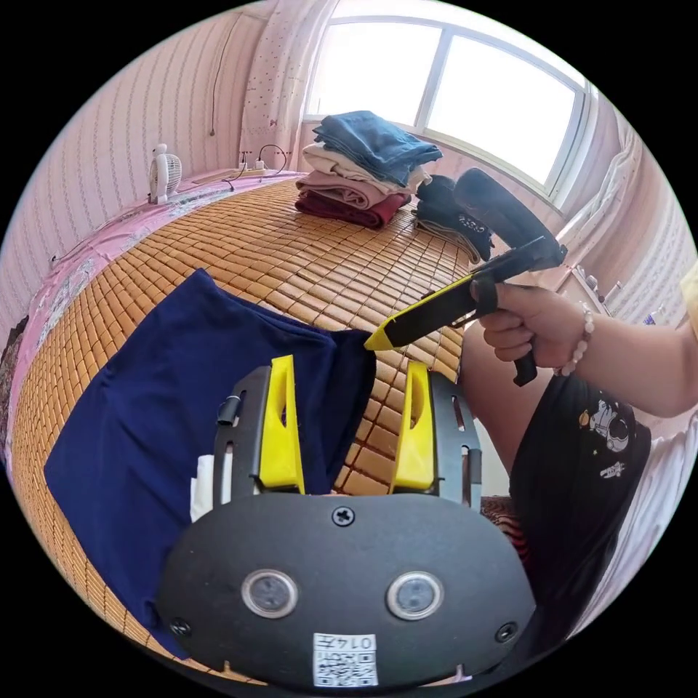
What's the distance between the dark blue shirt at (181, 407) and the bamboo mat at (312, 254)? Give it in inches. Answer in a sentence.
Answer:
It's about 11.7 inches.
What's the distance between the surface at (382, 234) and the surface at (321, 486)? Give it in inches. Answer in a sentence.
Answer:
It's about 19.0 inches.
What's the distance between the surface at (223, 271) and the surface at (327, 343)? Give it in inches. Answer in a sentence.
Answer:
It's about 9.0 inches.
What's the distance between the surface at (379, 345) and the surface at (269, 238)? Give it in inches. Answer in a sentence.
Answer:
It's about 13.3 inches.
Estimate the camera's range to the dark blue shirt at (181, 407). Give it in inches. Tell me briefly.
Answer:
Approximately 5.9 inches.
